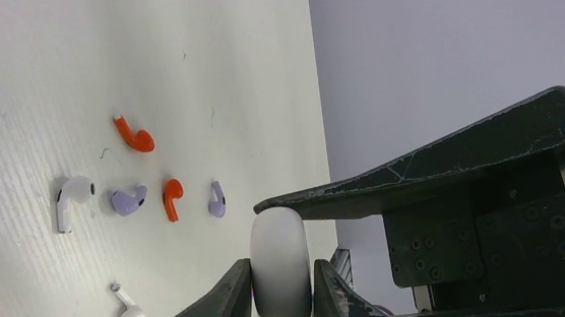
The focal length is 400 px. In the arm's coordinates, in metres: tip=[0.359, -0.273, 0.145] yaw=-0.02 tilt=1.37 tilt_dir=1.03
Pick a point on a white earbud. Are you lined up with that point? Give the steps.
White earbud: pixel (76, 190)
Going straight down, the gripper lands at: (33, 266)
Offset right in the image ≈ 0.015 m
Offset up in the image ≈ 0.040 m
Image right, in the arm's axes = (cos(yaw), sin(yaw)) = (cos(-0.02), sin(-0.02)) = (1.000, -0.020)
Image up, in the arm's axes = (-sin(yaw), cos(yaw)) = (0.020, 1.000)
Move = offset right × image right + offset up × image up = 0.015 × (1.000, -0.020) + 0.040 × (0.020, 1.000) = (0.016, 0.040) m
Target = tip + move = (0.359, -0.273) + (0.016, 0.040) = (0.375, -0.233) m
Length of the move = √(0.016² + 0.040²) = 0.043 m
Lined up (within 0.02 m)? 0.043 ≥ 0.02, so no
